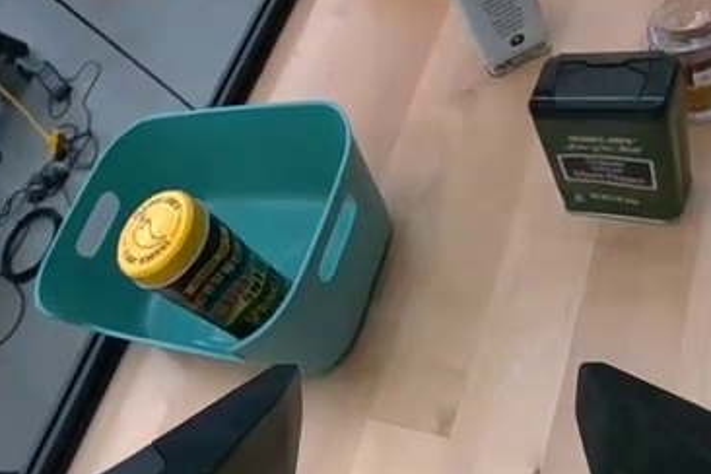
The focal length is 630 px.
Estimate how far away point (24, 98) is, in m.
2.826
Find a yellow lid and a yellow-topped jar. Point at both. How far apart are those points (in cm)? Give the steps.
Yellow lid: at (168, 224), depth ≈ 29.8 cm
Yellow-topped jar: at (185, 257), depth ≈ 29.5 cm
Gap across the image ≈ 1.8 cm
Depth gap = 29.8 - 29.5 = 0.3 cm
Distance = √(gap across the image² + depth gap²) = √(1.8² + 0.3²) = 1.8 cm
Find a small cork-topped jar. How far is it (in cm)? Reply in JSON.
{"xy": [694, 22], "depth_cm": 28.0}
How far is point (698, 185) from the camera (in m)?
0.305
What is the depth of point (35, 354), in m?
1.945
